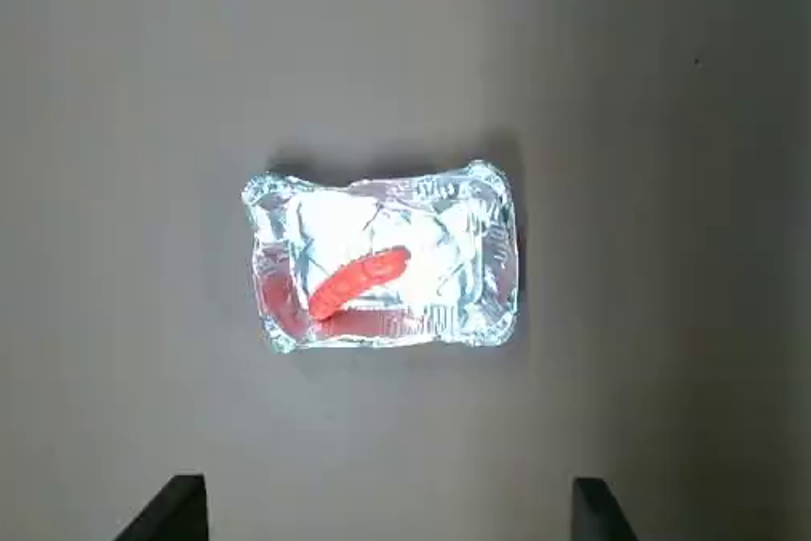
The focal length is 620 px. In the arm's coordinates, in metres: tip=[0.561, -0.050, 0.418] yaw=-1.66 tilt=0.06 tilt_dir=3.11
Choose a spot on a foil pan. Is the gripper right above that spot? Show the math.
Foil pan: pixel (450, 256)
Where the gripper would land: (423, 259)
Gap right in the picture: about 0.024 m
Gap up in the picture: about 0.001 m
Picture right, in the arm's axes = (cos(yaw), sin(yaw)) = (cos(-1.66), sin(-1.66)) = (-0.089, -0.996)
Picture up, in the arm's axes = (-sin(yaw), cos(yaw)) = (0.996, -0.089)
Move = gap right * picture right + gap up * picture up = 0.024 * (-0.089, -0.996) + 0.001 * (0.996, -0.089) = (-0.001, -0.024) m
Target = tip + move = (0.561, -0.050) + (-0.001, -0.024) = (0.560, -0.074) m
Distance to move = sqrt((-0.001)^2 + (-0.024)^2) = 0.024 m
Lined up (within 0.02 m)? 0.024 >= 0.02, so no
